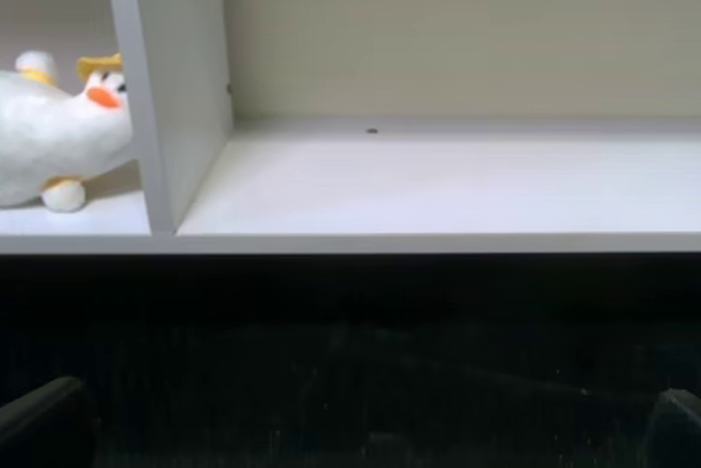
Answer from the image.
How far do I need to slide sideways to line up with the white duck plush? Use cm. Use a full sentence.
The TCP must translate sideways to align with the white duck plush, by 18.8 cm left.
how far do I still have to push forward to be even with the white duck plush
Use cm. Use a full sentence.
For the fingertips to be even with the white duck plush, the arm must advance 22.0 cm.
